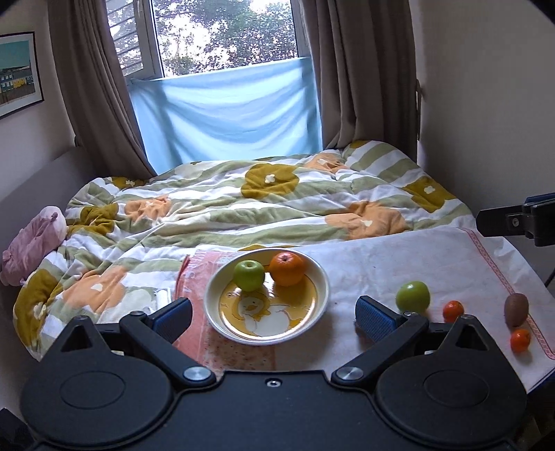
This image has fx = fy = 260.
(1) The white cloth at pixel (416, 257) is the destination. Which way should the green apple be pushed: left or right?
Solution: right
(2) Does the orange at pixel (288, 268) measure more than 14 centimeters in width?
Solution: nope
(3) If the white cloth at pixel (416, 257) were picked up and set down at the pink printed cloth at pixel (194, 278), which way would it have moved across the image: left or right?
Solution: left
